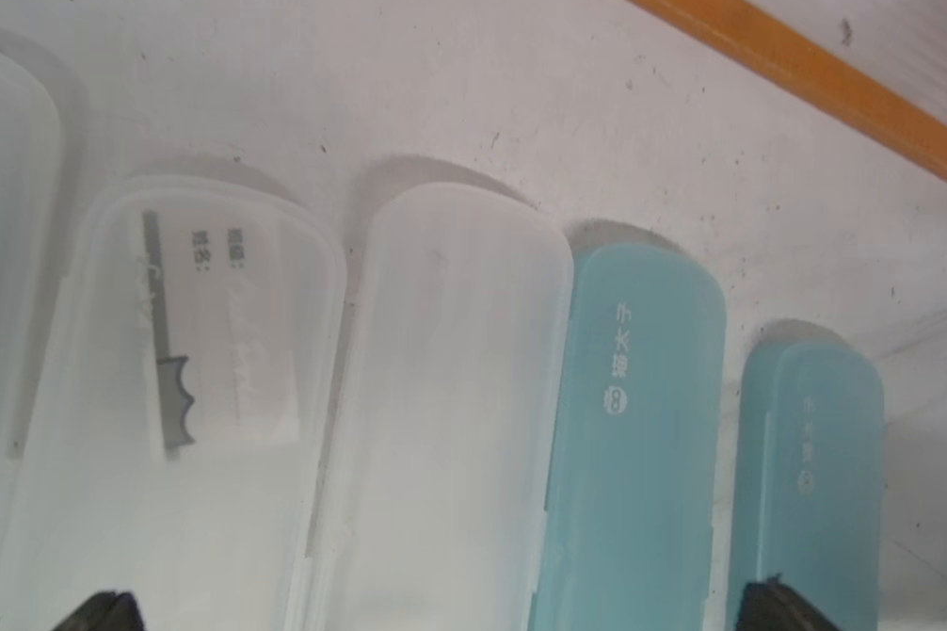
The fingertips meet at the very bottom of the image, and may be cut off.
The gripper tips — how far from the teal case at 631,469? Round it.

About 17 centimeters

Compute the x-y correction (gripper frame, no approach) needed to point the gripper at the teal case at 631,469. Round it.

8 centimeters right; 9 centimeters down

